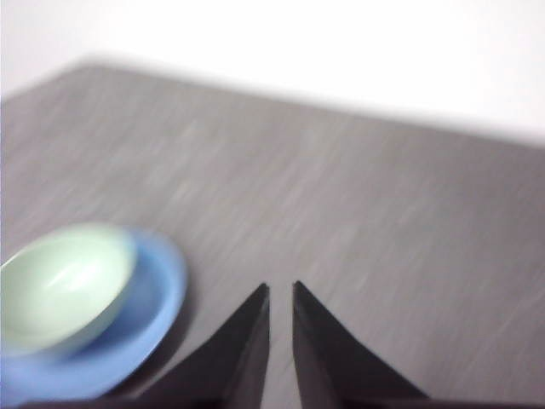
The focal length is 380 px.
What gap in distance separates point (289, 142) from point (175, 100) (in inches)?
10.70

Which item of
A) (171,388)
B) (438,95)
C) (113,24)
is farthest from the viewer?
(113,24)

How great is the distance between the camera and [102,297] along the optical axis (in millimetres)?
408

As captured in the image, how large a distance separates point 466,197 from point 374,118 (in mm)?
245

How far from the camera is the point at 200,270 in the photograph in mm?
450

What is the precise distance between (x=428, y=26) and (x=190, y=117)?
44.1cm

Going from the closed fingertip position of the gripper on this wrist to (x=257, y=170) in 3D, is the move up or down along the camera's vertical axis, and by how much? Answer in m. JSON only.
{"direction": "up", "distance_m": 0.081}

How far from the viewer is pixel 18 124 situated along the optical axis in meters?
0.71

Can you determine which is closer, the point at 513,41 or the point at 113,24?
the point at 513,41

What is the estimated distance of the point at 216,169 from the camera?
605 millimetres

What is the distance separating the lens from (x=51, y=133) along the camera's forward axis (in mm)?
687

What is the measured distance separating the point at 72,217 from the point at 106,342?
21.8 centimetres

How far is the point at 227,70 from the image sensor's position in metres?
0.83

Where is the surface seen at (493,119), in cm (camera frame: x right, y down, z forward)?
(36.9, -14.4, 66.6)

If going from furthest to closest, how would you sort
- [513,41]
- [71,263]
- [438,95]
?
1. [438,95]
2. [513,41]
3. [71,263]

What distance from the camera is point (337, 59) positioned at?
0.72 m

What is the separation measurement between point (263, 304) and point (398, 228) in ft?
1.42

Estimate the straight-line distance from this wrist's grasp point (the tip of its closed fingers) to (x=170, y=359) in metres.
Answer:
0.29

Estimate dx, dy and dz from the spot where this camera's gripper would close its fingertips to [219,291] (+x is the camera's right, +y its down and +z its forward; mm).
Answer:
(-68, 69, 303)

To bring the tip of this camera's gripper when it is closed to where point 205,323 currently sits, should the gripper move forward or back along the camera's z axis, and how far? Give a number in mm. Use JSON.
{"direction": "forward", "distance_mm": 274}

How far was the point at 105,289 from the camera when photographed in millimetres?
415

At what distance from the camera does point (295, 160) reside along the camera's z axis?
2.059 feet

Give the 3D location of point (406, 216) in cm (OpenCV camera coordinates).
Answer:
(17.4, 1.7, 52.5)

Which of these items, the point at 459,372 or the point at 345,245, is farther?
the point at 345,245

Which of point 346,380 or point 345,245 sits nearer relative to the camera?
point 346,380

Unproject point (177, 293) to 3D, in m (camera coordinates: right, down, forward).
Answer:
(-0.108, 0.096, 0.410)

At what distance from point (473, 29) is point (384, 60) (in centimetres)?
14.3
